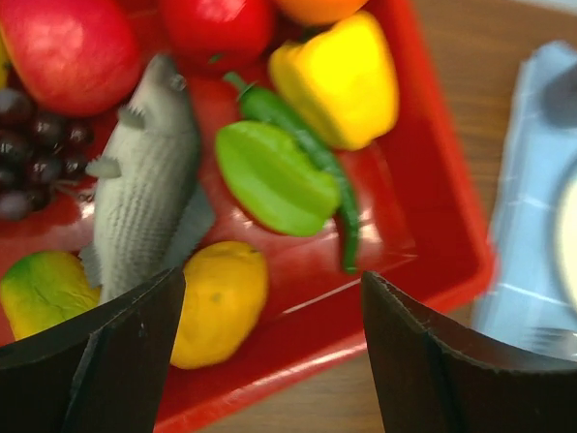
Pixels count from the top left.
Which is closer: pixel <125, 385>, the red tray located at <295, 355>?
pixel <125, 385>
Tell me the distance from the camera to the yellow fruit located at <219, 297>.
about 22.7 cm
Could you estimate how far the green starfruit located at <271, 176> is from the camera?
about 24.8 cm
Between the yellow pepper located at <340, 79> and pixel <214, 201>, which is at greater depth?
pixel <214, 201>
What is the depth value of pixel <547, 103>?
about 33.9 cm
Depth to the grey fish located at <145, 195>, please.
about 23.5 cm
